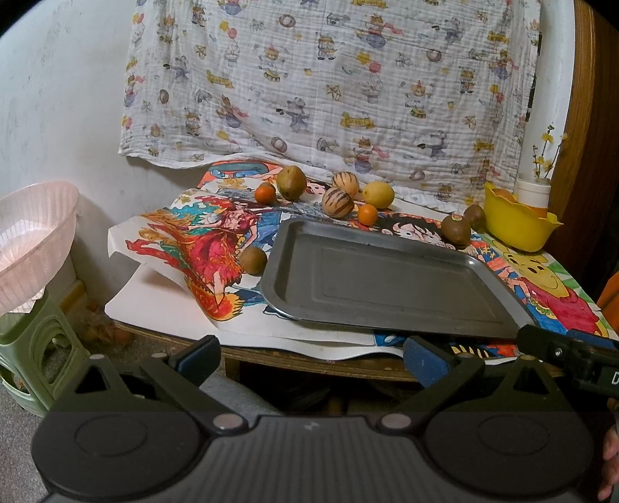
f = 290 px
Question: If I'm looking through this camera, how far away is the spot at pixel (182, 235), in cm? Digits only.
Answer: 30

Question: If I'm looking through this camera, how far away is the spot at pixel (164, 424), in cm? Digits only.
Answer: 5

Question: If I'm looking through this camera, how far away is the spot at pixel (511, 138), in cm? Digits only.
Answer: 53

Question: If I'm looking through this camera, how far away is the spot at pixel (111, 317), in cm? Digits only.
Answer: 19

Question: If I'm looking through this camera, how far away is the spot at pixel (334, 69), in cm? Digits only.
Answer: 48

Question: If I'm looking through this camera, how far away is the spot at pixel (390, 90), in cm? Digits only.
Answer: 50

